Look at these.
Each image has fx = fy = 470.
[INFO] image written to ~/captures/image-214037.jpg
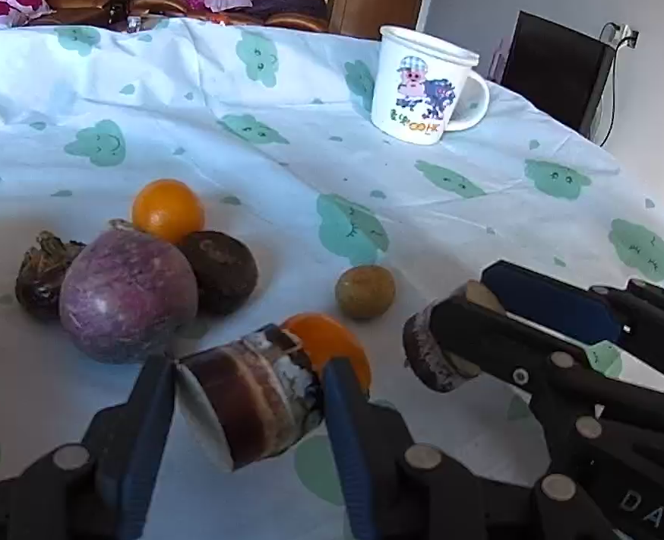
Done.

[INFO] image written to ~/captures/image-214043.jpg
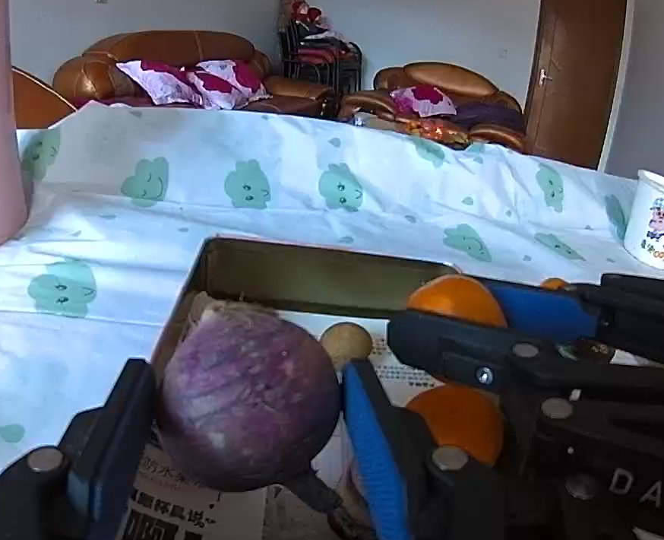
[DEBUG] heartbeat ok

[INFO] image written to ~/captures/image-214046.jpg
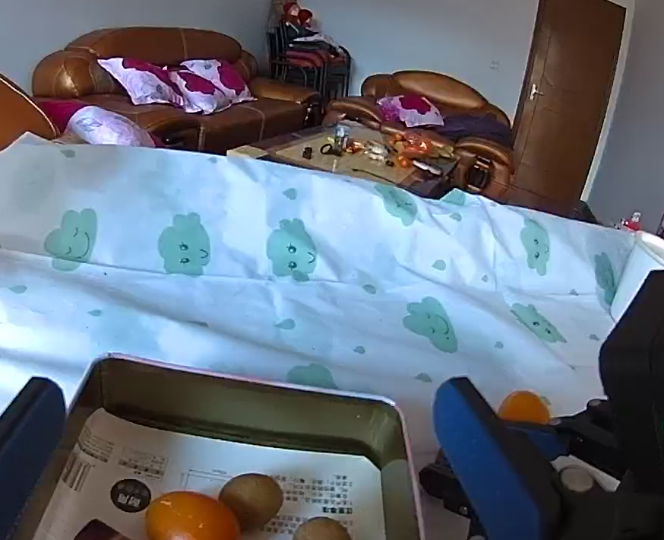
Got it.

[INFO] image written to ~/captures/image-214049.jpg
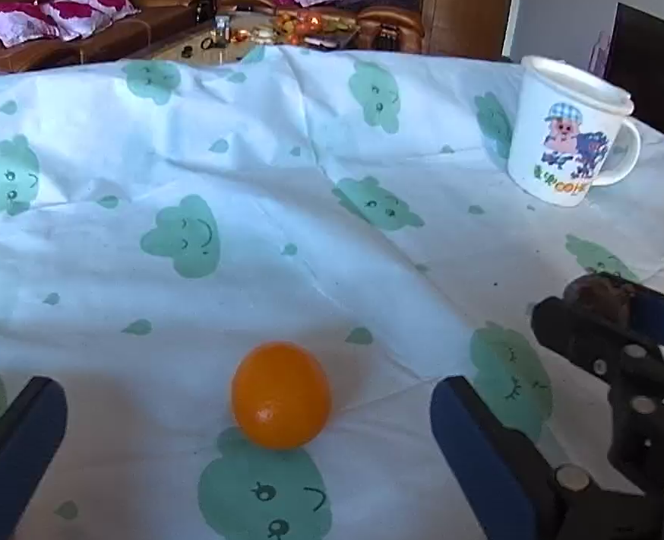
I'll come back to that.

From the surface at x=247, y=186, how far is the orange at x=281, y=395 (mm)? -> 161
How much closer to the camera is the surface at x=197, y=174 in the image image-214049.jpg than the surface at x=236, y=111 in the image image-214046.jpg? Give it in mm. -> 2459
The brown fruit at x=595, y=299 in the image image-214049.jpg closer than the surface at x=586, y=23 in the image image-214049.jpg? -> yes
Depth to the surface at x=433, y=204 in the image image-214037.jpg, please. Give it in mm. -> 332
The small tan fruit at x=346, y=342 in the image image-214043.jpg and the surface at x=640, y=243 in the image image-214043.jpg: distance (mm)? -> 461
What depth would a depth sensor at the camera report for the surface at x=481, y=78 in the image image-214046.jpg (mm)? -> 3938
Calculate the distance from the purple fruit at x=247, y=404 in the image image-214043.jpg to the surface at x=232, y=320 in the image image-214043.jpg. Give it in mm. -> 23
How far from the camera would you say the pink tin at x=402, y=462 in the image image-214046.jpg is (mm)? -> 197
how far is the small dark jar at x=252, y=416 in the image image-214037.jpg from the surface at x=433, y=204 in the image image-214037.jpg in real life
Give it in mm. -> 258
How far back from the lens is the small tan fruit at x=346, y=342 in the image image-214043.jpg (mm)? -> 229
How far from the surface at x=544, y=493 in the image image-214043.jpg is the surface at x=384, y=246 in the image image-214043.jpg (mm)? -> 315
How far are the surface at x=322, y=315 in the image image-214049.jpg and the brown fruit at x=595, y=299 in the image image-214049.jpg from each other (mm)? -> 123
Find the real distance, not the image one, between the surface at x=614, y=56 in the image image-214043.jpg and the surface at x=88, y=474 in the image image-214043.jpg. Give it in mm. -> 4864
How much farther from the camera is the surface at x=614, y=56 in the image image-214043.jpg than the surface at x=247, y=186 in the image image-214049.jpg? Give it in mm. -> 3217
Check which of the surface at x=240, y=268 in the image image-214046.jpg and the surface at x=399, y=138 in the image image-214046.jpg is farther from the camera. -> surface at x=399, y=138 in the image image-214046.jpg
